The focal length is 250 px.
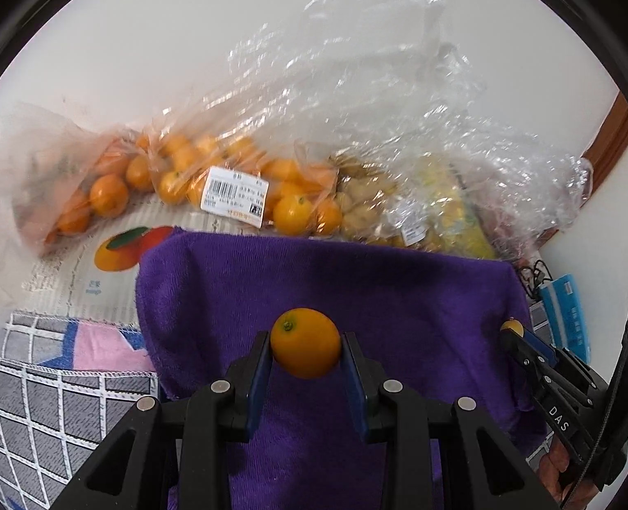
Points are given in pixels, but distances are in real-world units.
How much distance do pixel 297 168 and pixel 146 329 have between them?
16.2 cm

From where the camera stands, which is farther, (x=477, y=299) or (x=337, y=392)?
(x=477, y=299)

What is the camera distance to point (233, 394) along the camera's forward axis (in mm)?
68

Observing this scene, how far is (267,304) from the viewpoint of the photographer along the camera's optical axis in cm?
16.3

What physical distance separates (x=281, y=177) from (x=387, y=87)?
0.125 meters

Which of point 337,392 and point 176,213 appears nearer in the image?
point 337,392

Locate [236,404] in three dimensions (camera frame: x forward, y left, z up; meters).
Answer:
(0.065, 0.024, -0.046)

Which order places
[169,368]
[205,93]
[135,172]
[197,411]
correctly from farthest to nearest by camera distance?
1. [135,172]
2. [205,93]
3. [169,368]
4. [197,411]

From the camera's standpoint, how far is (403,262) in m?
0.188

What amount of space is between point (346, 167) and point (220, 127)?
117 millimetres

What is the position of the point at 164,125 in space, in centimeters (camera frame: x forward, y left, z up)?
(17.6, 13.2, 12.0)

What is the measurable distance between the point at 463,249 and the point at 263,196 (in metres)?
0.202

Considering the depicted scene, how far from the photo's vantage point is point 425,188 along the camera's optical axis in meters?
0.214

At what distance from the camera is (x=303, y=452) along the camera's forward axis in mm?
117

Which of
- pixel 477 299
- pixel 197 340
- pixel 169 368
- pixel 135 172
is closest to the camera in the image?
pixel 169 368

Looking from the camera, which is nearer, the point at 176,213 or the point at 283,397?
the point at 283,397

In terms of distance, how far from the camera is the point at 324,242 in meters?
0.169

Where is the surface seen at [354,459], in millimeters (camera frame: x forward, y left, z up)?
(121, -27, -130)

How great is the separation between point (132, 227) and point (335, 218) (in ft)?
0.580

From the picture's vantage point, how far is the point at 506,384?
17.6 centimetres

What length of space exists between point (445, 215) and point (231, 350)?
22.1 cm

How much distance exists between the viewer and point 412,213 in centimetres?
21.3

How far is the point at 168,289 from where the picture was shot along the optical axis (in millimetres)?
122
